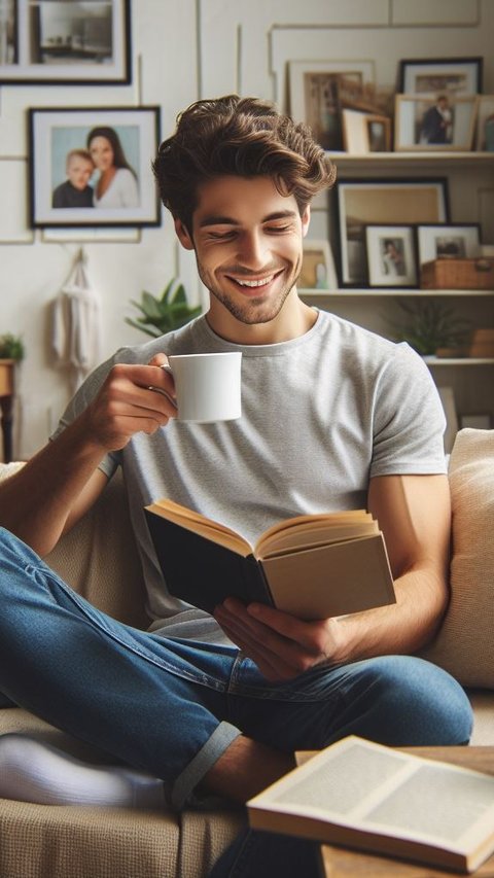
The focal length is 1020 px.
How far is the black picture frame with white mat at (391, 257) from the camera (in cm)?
464.1
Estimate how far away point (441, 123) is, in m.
4.613
